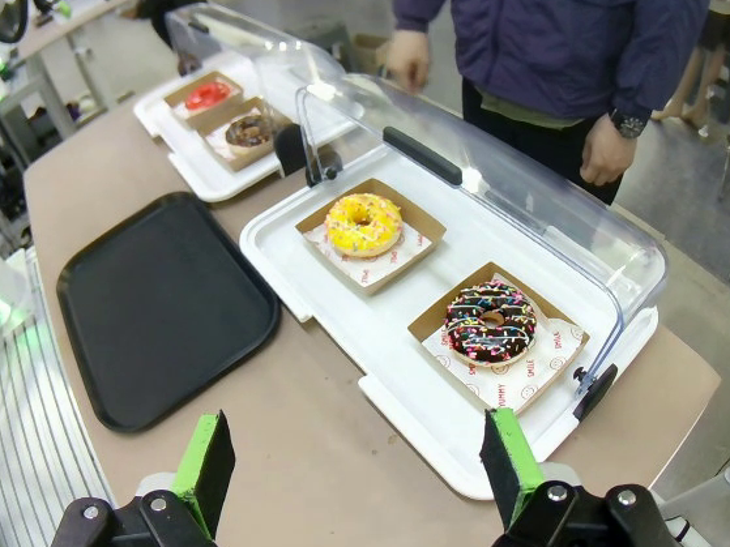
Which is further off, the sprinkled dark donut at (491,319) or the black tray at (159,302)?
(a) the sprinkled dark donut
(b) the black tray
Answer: b
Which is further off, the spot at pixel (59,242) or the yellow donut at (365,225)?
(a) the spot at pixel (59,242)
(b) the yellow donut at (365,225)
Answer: a
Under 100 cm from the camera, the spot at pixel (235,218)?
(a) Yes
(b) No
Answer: a
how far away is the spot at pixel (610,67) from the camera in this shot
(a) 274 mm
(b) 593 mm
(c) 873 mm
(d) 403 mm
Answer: b
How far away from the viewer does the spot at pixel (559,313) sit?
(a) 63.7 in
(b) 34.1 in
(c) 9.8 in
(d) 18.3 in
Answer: d
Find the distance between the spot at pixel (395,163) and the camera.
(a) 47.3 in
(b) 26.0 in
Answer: b
